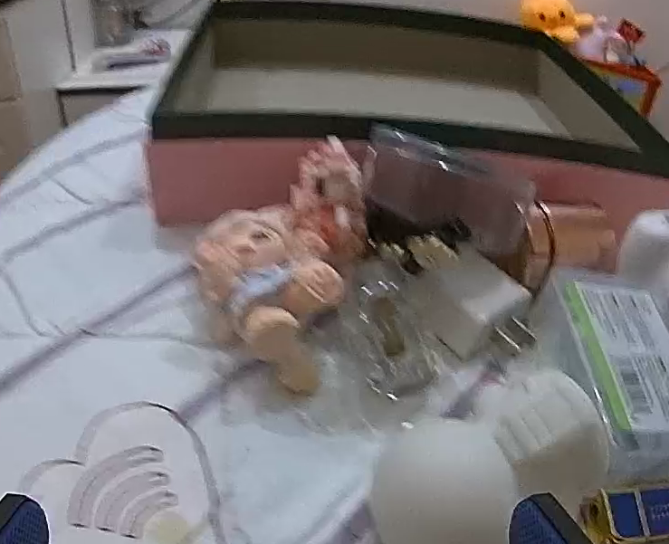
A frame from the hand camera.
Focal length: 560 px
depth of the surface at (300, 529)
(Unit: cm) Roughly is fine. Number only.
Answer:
15
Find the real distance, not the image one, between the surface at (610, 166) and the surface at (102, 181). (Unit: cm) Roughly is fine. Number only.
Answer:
27
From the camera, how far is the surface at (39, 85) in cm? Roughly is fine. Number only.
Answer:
102
